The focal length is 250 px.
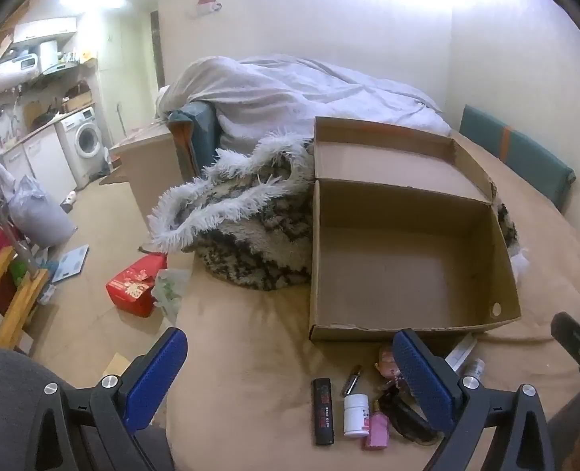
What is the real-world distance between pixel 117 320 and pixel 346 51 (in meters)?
2.03

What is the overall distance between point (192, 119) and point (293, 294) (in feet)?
1.41

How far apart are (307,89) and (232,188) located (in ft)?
3.28

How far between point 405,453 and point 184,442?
0.25 meters

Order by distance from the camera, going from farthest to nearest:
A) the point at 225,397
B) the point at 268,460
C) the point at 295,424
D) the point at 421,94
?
the point at 421,94 → the point at 225,397 → the point at 295,424 → the point at 268,460

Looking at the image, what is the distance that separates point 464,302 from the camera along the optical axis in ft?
1.02

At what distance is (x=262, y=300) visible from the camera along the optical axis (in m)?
0.34

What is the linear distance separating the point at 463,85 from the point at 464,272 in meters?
1.79

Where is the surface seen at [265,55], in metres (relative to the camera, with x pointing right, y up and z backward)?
(-0.158, 1.183, -1.286)

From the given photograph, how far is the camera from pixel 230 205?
36.1cm

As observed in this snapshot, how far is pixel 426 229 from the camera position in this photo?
1.204 feet

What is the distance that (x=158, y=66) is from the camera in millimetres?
2447

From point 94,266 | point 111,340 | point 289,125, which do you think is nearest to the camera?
point 289,125

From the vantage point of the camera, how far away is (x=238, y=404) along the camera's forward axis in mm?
224

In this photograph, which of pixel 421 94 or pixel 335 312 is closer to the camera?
pixel 335 312

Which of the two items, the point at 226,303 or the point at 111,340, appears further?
the point at 111,340

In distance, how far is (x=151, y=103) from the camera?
263.5cm

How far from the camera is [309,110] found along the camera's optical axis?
1.823ft

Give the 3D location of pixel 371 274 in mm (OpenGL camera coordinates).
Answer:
(120, -57, -346)

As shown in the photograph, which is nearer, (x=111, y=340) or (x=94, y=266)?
(x=111, y=340)

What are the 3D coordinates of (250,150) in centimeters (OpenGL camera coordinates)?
(-9.3, 20.4, -56.3)

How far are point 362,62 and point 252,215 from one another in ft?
5.49

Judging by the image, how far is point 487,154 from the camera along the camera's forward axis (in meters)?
1.02
